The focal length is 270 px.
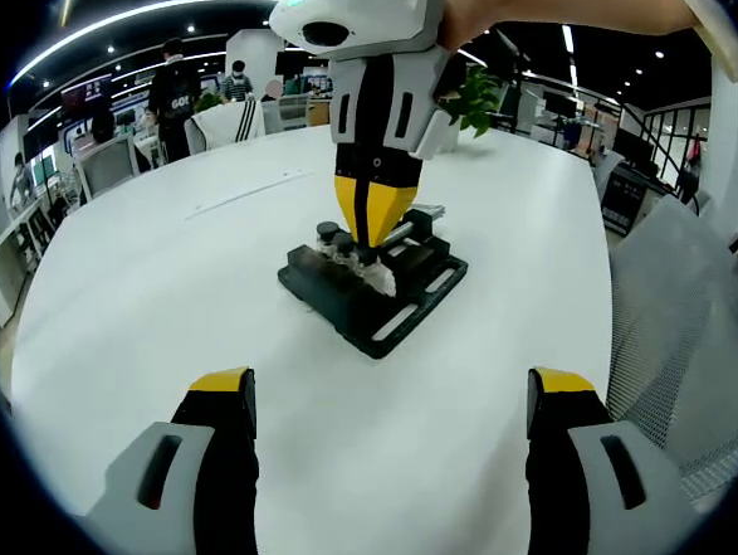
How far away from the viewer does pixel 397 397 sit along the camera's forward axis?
0.165 meters

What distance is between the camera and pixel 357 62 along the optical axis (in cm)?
12.4

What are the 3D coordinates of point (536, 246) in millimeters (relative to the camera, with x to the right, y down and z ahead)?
(234, -41, 318)

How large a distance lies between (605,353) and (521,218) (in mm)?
277

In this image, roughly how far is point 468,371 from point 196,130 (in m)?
1.111

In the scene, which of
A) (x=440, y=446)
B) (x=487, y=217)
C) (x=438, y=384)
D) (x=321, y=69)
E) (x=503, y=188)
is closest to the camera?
(x=440, y=446)

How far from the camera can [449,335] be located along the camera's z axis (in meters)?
0.206

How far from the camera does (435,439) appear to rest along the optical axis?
0.460 ft

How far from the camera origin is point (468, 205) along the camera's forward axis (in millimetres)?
408

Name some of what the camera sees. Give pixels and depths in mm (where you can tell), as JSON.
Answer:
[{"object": "mesh office chair", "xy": [692, 330]}, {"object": "vise", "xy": [352, 303], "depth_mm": 181}]

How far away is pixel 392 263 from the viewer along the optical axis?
0.222 metres

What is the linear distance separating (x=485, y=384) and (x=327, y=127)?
120.2 cm

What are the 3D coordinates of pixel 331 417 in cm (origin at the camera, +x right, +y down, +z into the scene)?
(-2.5, 9.0, 15.3)

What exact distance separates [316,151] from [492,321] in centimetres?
65.5

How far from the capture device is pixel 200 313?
21.3cm

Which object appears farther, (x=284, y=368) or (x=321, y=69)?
(x=321, y=69)

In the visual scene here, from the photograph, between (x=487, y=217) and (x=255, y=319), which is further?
(x=487, y=217)

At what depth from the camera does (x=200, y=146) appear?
77.8 cm
